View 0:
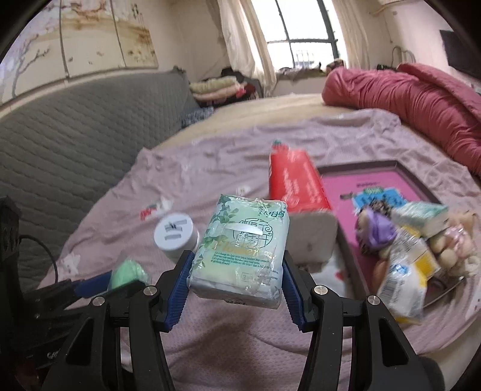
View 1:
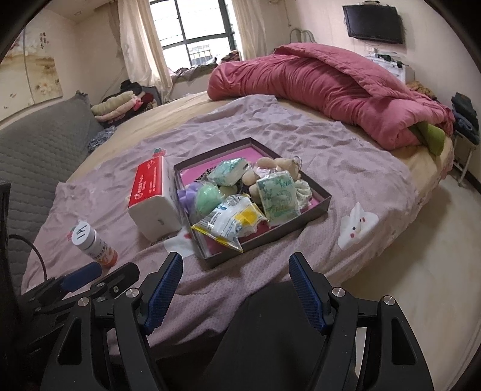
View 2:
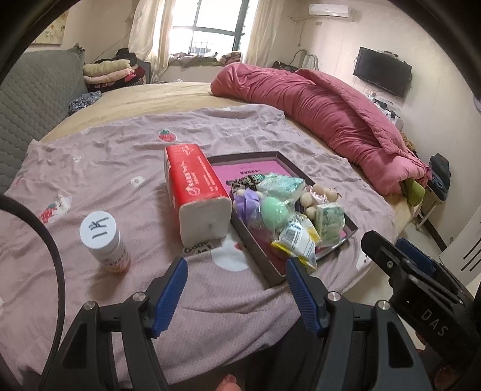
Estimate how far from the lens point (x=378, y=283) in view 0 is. 0.144 meters
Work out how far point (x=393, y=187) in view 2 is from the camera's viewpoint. 0.495 meters
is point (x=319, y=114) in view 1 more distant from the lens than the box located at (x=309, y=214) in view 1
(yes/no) Yes
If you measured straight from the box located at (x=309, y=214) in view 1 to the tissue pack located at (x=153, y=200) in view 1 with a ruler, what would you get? 0.253 meters
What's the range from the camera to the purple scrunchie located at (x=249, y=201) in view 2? 0.292 meters
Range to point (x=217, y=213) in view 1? 0.255 meters
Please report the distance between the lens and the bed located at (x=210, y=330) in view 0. 0.180 meters
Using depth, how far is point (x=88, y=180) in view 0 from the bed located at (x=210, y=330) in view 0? 0.714 meters
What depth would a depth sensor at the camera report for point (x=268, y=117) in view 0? 0.915 meters
